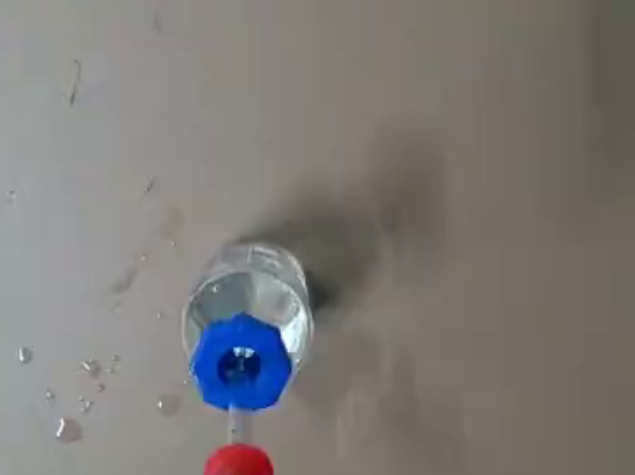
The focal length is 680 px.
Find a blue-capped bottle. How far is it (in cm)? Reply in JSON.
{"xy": [248, 314], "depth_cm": 25.6}
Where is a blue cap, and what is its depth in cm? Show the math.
Pixel: (241, 361)
Opposite edges: (192, 361), (290, 361)
Size in pixels = 290 - 192 = 98 px
True size ≈ 3.5 cm
Distance from the camera = focal length × true size / size in pixels = 680 × 3.5 / 98 = 24.3 cm
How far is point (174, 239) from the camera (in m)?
0.34
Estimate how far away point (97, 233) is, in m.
0.34
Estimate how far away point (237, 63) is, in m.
0.32
